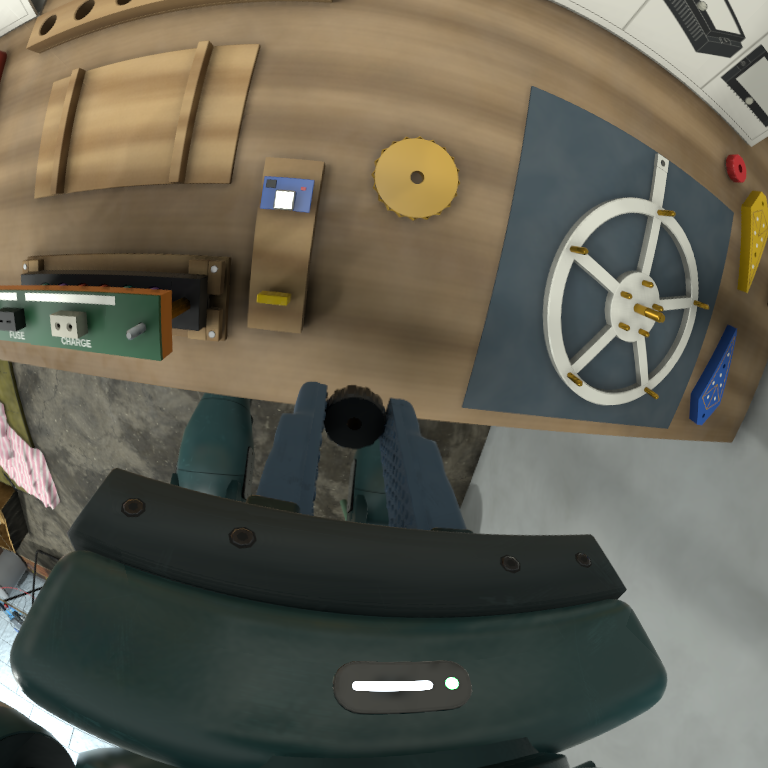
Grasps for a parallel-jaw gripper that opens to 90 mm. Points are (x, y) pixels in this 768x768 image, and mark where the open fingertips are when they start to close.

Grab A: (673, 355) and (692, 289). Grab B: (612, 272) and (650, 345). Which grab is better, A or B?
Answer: B

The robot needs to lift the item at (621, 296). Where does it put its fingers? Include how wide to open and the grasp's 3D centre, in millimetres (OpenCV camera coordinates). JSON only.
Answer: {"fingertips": [[631, 345], [652, 269]], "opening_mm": 67, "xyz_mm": [213, -63, 237]}

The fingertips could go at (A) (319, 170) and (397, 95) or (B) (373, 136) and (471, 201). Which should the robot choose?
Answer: B

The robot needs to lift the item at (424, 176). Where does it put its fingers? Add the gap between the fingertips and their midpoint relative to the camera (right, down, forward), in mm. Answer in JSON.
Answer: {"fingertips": [[374, 135], [454, 222]], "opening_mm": 77, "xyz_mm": [20, -130, 199]}

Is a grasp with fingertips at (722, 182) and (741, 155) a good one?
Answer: Yes

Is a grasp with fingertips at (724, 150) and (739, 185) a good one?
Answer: Yes

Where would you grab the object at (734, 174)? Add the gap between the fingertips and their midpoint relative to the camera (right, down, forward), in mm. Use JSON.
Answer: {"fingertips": [[727, 144], [735, 192]], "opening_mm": 51, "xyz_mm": [349, -216, 187]}

